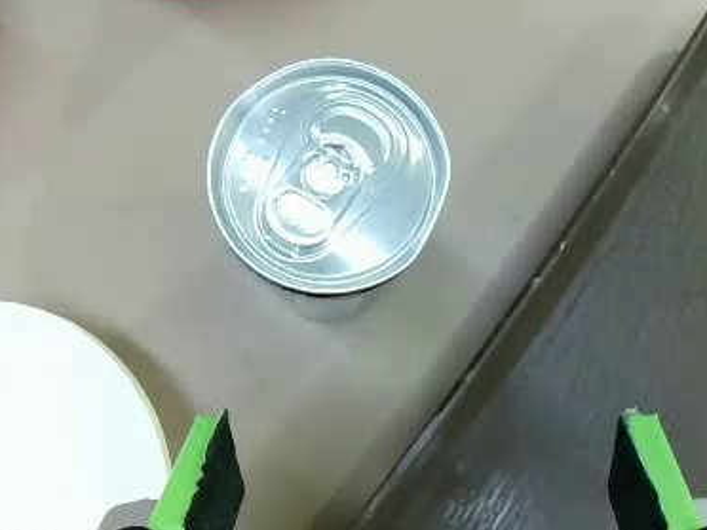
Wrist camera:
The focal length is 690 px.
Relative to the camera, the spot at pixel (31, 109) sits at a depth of 0.257 metres.
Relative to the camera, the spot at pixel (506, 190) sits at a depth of 0.259 metres.
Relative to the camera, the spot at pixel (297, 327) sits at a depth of 0.250 metres.
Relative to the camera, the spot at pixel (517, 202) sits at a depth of 0.258 metres.
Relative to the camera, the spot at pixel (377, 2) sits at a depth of 0.267 metres.
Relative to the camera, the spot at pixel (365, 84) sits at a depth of 0.143 metres.
